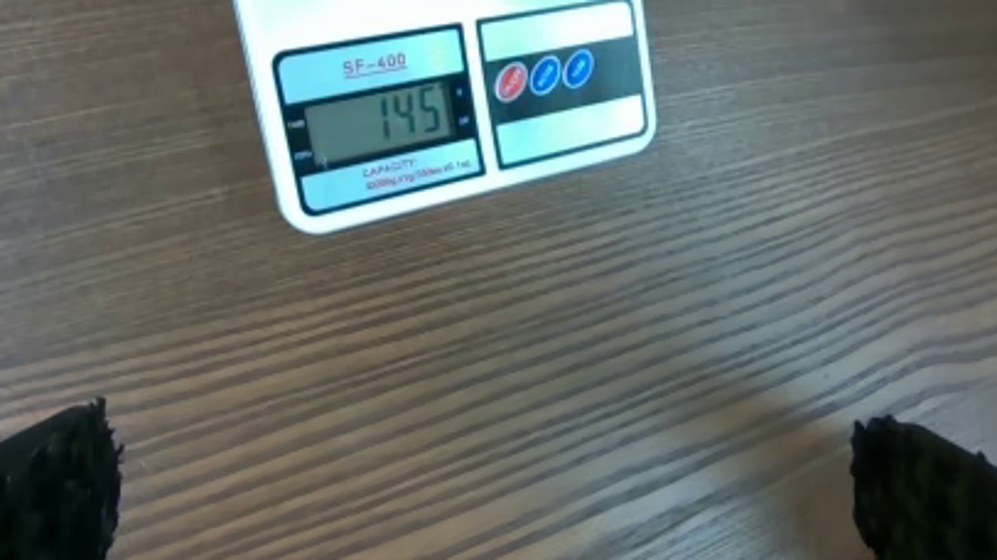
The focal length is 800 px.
Which way should I jog the tool to line it up with the scale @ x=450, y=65, left or right? Reply in plain English.
Answer:
The scale? left.
how far do the fingers have to go forward to get to the scale
Reply in plain English.
Answer:
200 millimetres from the fingertips.
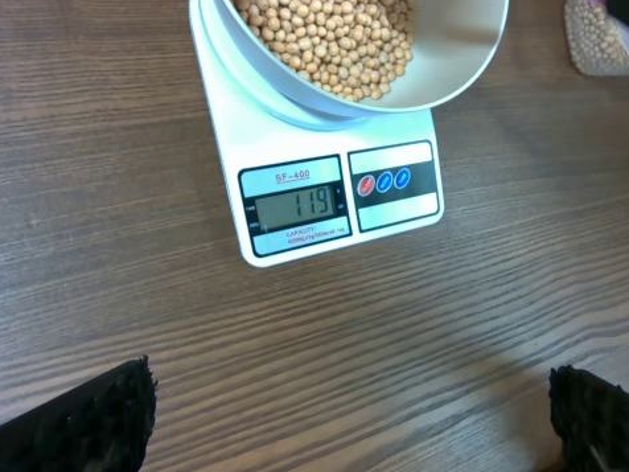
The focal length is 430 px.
Which way should I jog the tool to line it up with the display, left or right? Reply in plain English.
Answer:
The display? left.
how far do the fingers have to go forward to get to the container @ x=460, y=21
Reply in plain English.
Answer:
220 millimetres from the fingertips.
